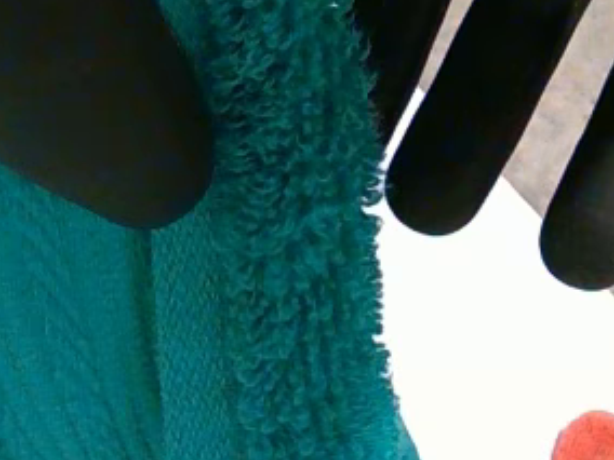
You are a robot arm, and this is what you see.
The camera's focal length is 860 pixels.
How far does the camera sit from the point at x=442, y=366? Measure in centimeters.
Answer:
39.3 cm
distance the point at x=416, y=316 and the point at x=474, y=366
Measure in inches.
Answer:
1.5 in
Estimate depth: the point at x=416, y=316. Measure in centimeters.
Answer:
41.0 cm
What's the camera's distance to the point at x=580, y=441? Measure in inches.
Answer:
15.1 in
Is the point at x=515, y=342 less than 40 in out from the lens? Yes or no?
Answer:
yes
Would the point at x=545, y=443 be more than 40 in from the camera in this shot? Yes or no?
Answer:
no
